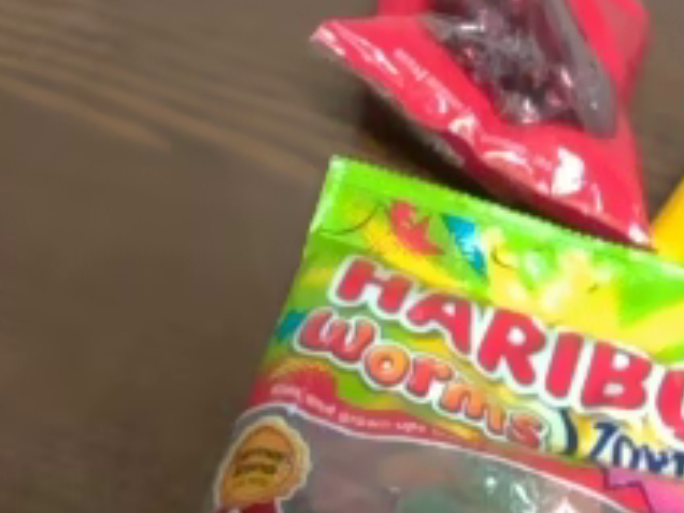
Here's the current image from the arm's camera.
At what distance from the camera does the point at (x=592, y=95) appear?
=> 312 millimeters
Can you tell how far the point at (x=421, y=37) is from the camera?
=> 303 millimeters
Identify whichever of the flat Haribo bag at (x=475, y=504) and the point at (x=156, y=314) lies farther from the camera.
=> the point at (x=156, y=314)
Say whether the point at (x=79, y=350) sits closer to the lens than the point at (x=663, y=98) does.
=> yes
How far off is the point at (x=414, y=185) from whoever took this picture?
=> 296 millimeters
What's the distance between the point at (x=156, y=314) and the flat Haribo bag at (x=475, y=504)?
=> 100 millimeters
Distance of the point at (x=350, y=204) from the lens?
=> 296 millimeters
